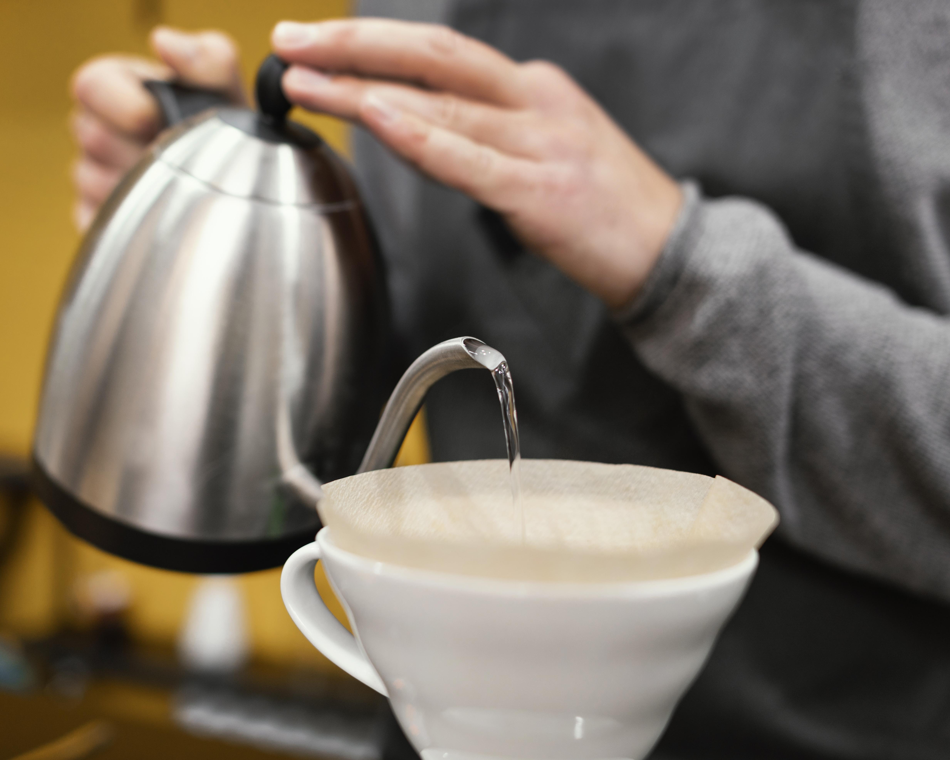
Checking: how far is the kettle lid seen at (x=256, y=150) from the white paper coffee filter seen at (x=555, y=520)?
Roughly 24.2 cm in a straight line.
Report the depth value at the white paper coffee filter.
Depth: 26.7 cm.
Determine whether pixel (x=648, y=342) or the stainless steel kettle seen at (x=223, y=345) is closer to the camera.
Closer: the stainless steel kettle seen at (x=223, y=345)
